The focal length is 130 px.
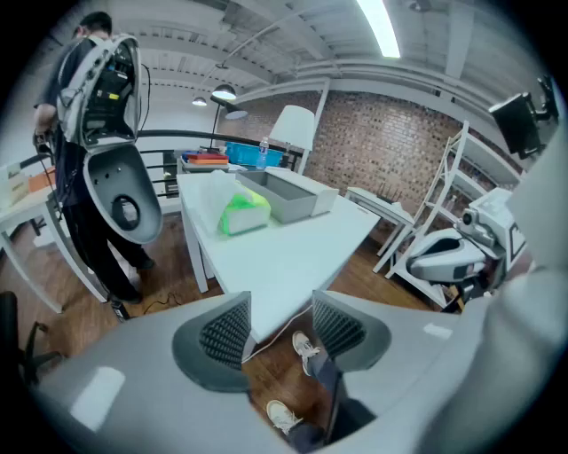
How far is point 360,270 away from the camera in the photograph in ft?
4.85

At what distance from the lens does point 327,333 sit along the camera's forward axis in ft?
0.30

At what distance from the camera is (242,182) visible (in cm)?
40.0

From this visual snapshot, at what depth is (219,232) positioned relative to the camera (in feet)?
0.72

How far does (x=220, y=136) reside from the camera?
4.705 ft

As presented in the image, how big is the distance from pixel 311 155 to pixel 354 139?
2.865 ft

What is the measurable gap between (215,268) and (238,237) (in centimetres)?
7.3

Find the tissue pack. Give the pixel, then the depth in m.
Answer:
(241,212), 0.227 m

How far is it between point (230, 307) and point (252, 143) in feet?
7.05

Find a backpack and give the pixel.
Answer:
(90, 80)

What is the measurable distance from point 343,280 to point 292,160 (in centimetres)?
241.2

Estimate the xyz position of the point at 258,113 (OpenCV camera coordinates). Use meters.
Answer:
(-0.746, -3.333, 3.217)

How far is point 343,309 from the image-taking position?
0.254 feet

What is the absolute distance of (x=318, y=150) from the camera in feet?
7.76

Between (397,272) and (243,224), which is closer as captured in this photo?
(243,224)

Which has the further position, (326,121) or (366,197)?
(326,121)

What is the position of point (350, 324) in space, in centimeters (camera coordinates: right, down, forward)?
(4.2, 6.2, 6.9)

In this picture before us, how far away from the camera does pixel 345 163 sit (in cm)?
209.4

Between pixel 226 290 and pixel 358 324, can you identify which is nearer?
pixel 358 324
